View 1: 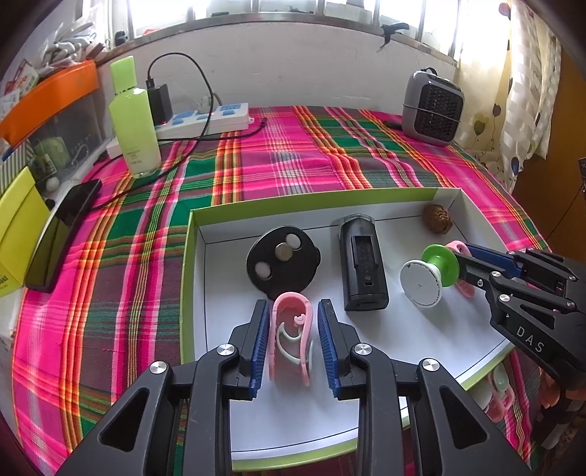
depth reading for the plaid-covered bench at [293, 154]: 0.237 meters
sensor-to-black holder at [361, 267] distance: 0.130 meters
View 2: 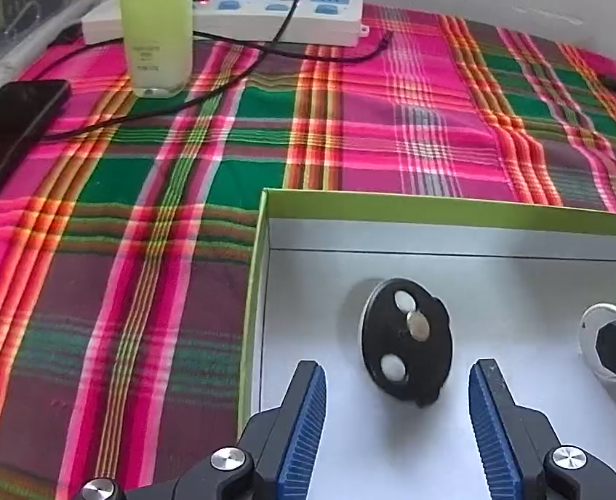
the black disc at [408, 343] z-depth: 0.144 meters
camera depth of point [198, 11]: 0.327 meters
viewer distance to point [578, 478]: 0.062 meters
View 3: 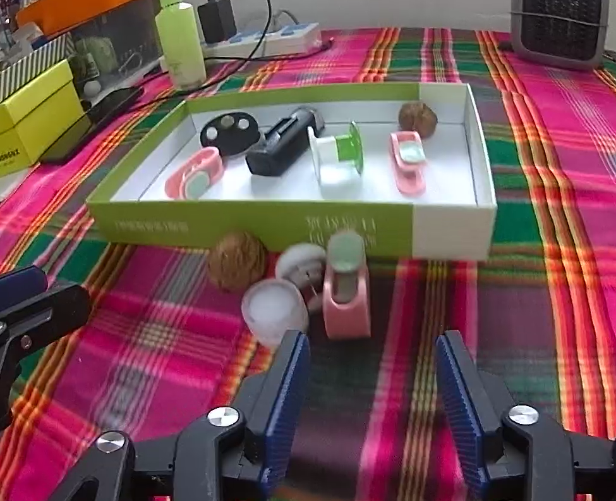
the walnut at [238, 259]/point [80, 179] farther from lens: point [80, 179]
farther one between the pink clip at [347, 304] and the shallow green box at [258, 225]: the shallow green box
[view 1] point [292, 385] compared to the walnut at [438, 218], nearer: point [292, 385]
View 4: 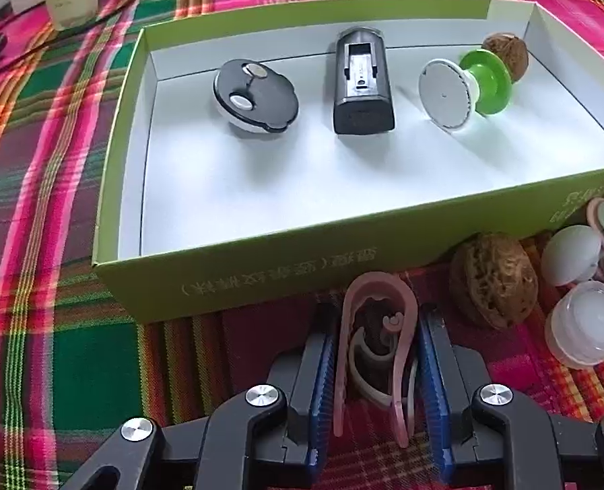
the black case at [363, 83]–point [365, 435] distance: 0.138 meters
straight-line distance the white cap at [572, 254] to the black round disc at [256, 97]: 0.140 meters
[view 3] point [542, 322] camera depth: 0.148 meters
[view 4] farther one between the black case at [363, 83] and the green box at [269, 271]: the black case
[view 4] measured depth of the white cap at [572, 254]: 0.117 meters
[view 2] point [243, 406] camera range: 0.117 meters
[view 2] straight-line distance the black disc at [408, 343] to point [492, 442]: 0.061 meters
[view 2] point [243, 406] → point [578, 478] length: 0.085 meters
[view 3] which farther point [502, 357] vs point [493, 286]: point [493, 286]
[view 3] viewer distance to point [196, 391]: 0.160 meters
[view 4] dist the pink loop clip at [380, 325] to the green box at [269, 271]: 0.035 meters
